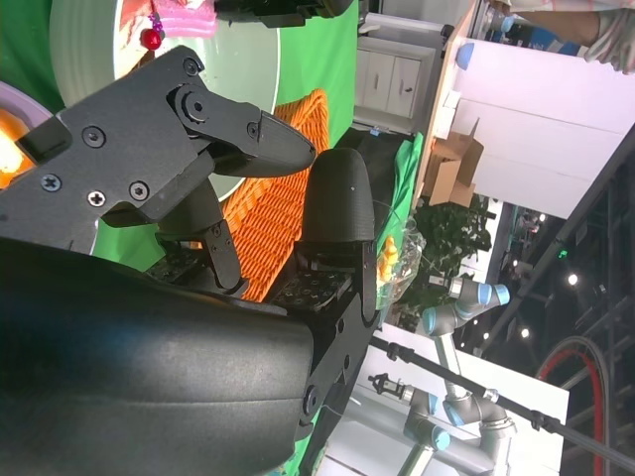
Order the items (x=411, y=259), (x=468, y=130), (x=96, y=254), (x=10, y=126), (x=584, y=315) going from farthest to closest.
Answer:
(x=584, y=315), (x=468, y=130), (x=411, y=259), (x=96, y=254), (x=10, y=126)

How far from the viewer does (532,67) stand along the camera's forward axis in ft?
6.70

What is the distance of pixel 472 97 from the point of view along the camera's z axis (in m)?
2.27

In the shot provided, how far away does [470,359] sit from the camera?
2001 millimetres

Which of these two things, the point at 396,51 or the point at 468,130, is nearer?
the point at 396,51

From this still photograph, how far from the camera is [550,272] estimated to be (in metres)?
5.07

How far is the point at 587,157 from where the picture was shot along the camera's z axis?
2.33 meters

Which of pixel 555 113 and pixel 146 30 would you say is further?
pixel 555 113

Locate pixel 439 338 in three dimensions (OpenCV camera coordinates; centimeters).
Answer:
(50.7, 44.4, 168.0)

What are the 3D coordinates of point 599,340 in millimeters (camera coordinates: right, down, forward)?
(2959, 1108, 4072)

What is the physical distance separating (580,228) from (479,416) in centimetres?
403.9

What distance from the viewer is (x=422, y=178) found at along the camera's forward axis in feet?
7.64

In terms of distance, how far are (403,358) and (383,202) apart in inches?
20.15

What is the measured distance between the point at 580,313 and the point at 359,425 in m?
4.21

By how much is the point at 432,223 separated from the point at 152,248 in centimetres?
449.4

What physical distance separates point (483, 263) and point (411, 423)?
3.57m

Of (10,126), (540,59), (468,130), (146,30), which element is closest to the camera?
(10,126)

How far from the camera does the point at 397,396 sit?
1476 mm

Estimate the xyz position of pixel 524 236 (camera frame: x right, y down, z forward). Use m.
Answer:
(2.680, -0.008, 5.098)

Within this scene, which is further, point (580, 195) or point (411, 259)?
point (580, 195)

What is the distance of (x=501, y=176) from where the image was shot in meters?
2.62

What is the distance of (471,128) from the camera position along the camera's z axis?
2422mm

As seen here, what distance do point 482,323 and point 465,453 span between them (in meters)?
4.47
